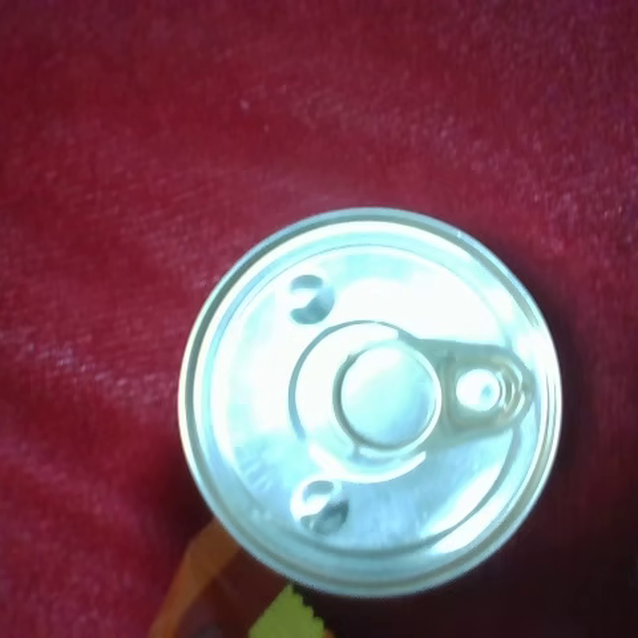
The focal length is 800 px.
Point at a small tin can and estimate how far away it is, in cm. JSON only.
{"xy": [370, 379], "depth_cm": 14.3}
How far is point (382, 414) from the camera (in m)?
0.14
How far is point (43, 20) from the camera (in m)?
0.18
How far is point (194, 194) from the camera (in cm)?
18.0
